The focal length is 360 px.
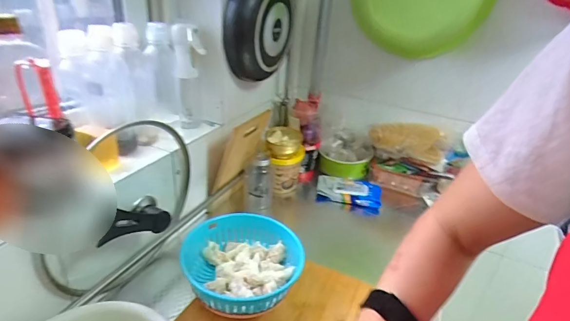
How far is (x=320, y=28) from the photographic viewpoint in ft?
3.482

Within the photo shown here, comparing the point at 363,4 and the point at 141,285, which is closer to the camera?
the point at 141,285

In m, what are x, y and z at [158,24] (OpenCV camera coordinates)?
(-0.243, -0.260, 0.683)

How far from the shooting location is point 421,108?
1.046 m

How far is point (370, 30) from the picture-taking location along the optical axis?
1.062 m

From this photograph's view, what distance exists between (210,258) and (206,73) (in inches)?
15.62

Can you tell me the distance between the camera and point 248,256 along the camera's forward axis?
68.9cm

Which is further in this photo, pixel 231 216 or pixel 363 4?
pixel 363 4

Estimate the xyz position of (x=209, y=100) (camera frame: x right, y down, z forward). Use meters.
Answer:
(-0.180, -0.143, 0.845)

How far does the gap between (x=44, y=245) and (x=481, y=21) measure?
1.117 meters

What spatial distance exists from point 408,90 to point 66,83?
82.7 cm

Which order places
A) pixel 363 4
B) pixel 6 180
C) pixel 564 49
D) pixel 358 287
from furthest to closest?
pixel 363 4, pixel 358 287, pixel 6 180, pixel 564 49

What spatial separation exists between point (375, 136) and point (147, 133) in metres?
0.624

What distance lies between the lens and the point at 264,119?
0.862 metres

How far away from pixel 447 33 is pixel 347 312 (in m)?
0.965

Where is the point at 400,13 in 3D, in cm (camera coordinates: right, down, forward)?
(34.8, -44.0, 107.1)

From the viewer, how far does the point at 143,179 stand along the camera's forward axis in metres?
0.736

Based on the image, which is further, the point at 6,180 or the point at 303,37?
the point at 303,37

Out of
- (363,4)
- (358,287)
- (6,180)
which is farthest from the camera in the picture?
(363,4)

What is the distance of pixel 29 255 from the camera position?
1.700 feet

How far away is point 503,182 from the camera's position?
26.8 cm

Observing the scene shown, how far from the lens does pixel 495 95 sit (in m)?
1.050

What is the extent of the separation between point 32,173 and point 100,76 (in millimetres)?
193
